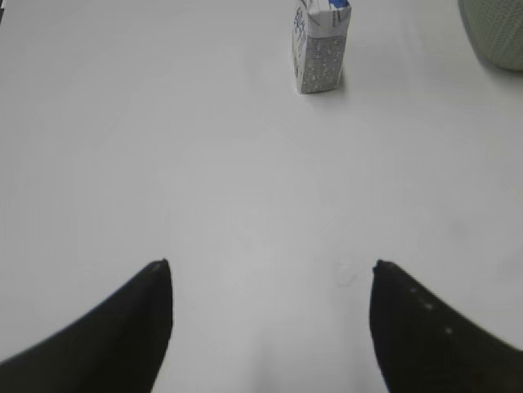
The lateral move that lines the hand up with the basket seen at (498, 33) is 21.6 cm right.
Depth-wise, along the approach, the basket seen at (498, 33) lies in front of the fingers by 30.5 cm.
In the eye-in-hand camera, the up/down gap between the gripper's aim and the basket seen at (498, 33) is 7.3 cm up.
